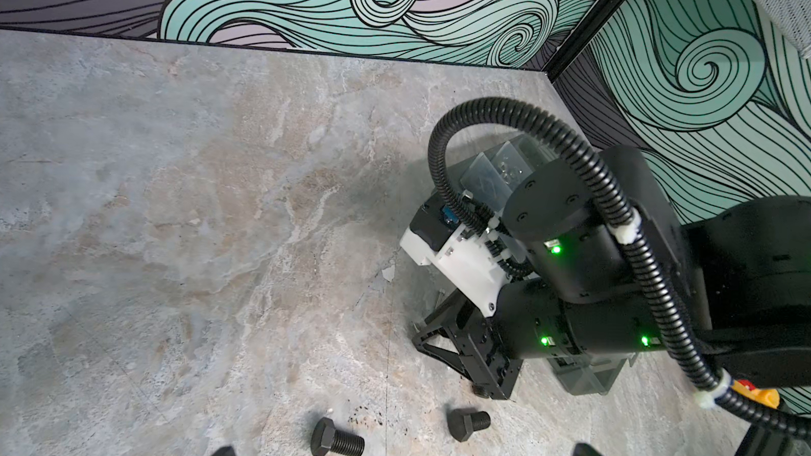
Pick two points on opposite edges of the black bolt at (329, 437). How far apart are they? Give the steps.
True size ≈ 4.1 cm
Opposite edges: (311, 437), (362, 437)
Size in the image = 362 - 311 = 51 px
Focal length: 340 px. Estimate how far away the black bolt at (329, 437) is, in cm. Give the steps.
Distance from the camera = focal length × true size / size in the image = 340 × 4.1 / 51 = 27.3 cm
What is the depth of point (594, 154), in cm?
14.4
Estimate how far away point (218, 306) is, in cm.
29.2
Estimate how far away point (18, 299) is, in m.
0.240
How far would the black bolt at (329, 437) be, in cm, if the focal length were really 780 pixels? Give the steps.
Distance from the camera = focal length × true size / size in the image = 780 × 4.1 / 51 = 62.7 cm
